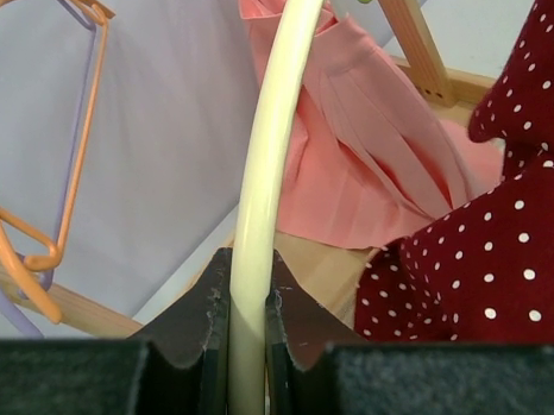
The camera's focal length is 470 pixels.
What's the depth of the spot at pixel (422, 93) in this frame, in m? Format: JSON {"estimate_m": 0.714}
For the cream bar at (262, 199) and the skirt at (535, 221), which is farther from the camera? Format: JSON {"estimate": "skirt"}
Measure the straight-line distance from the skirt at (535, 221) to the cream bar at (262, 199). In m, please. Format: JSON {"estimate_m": 0.103}
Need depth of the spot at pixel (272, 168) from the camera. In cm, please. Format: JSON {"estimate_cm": 10.7}
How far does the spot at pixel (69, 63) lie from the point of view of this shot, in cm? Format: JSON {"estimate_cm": 58.4}
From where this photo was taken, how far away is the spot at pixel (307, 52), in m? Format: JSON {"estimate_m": 0.111}
